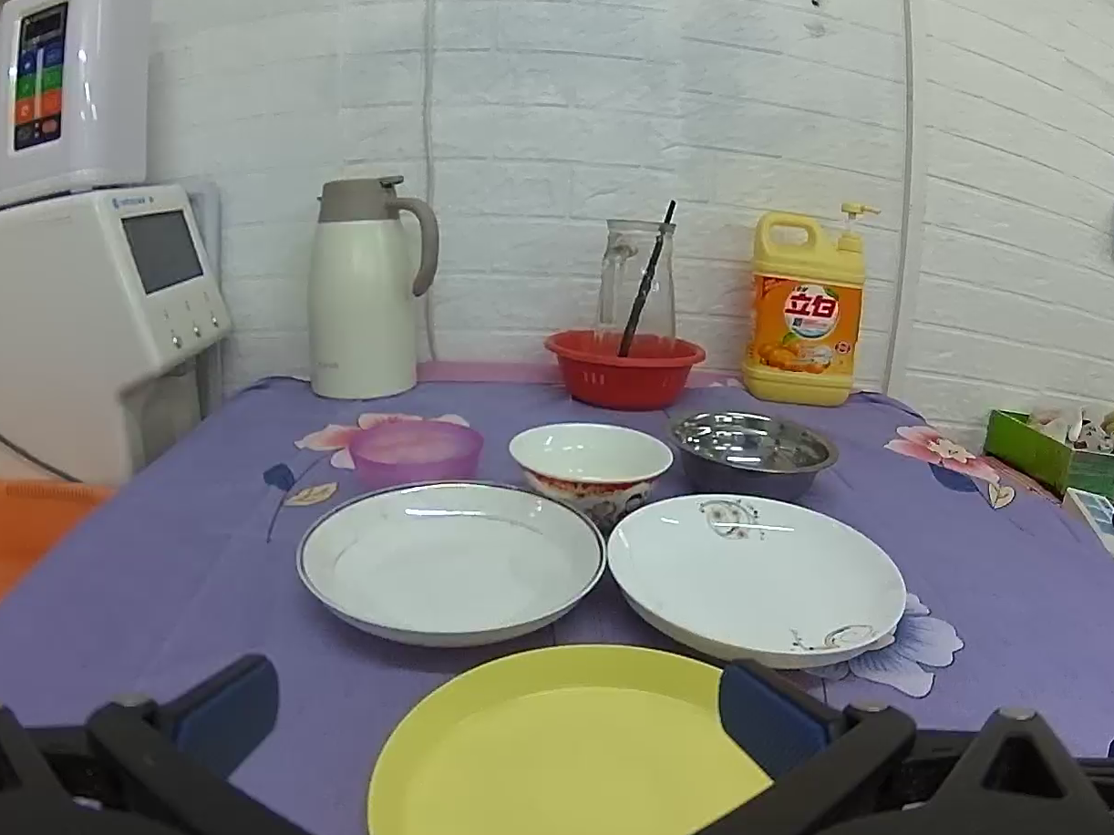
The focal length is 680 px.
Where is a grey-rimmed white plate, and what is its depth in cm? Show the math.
Location: (453, 562)
Endpoints: (296, 564), (604, 564)
Span in pixels = 604 - 296 = 308 px
Actual span: about 17.1 cm
Depth = focal length * actual span / span in pixels = 680 * 17.1 / 308 = 37.8 cm
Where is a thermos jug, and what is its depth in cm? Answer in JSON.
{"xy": [364, 289], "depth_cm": 72.0}
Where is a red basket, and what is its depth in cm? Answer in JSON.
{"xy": [624, 366], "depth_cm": 69.5}
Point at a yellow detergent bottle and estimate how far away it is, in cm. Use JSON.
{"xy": [804, 312], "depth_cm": 74.0}
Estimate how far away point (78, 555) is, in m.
0.411
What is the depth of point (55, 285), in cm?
60.3
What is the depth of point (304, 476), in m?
0.548
